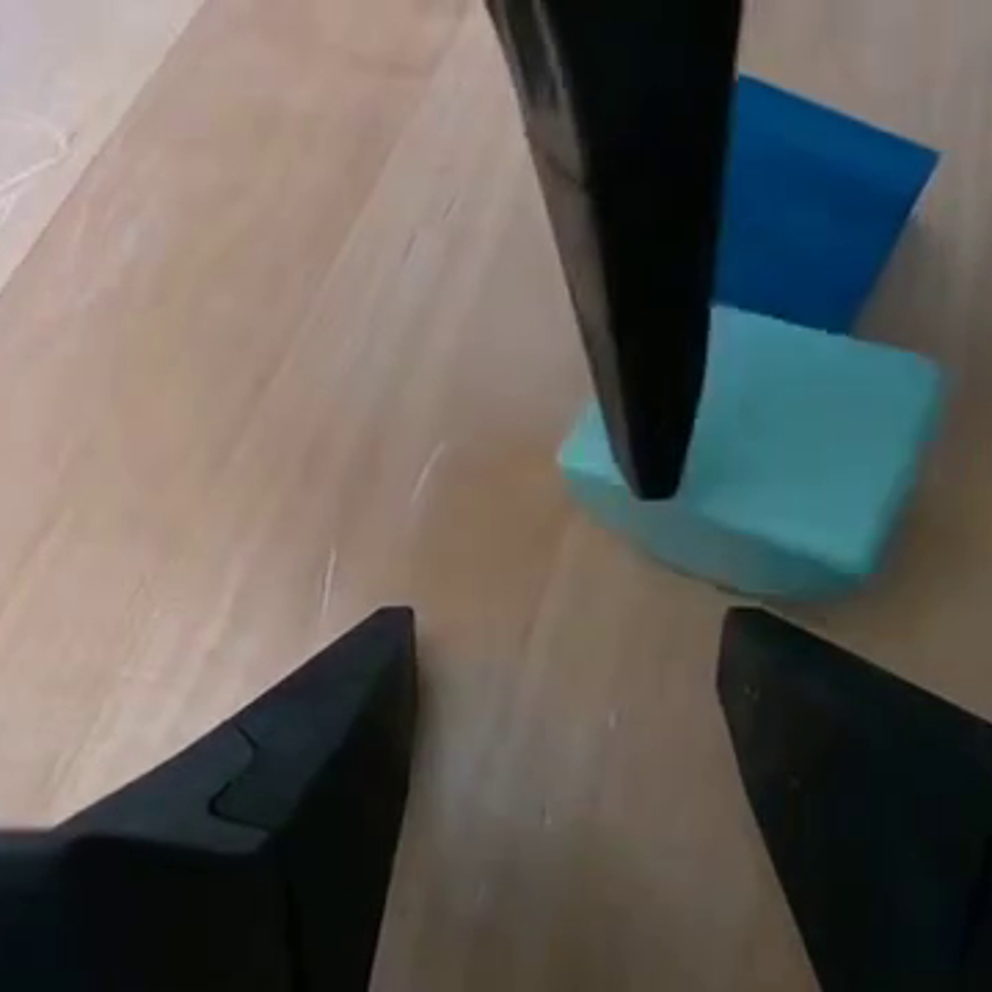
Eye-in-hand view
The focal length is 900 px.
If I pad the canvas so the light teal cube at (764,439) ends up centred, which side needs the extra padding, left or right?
right
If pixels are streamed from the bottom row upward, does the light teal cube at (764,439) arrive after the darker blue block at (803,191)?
no
